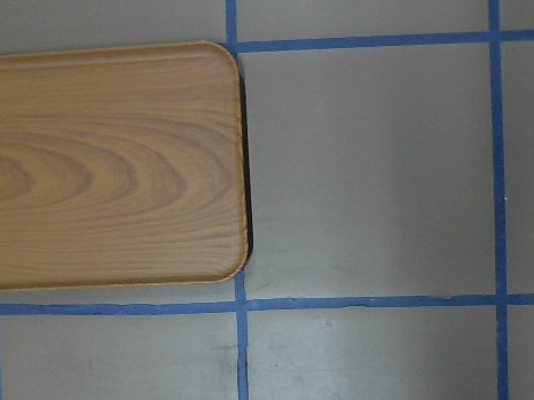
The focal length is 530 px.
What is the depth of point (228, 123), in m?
0.491
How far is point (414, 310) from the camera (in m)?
0.491
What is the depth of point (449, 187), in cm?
48.7
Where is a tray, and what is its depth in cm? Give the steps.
Pixel: (93, 165)
Endpoints: (99, 49), (109, 285)
Span in the image = √((109 - 99)² + (285 - 49)²) = 236 px
Physical span ≈ 22.1 cm
Depth = focal length · physical span / span in the image = 530 · 22.1 / 236 = 49.6 cm
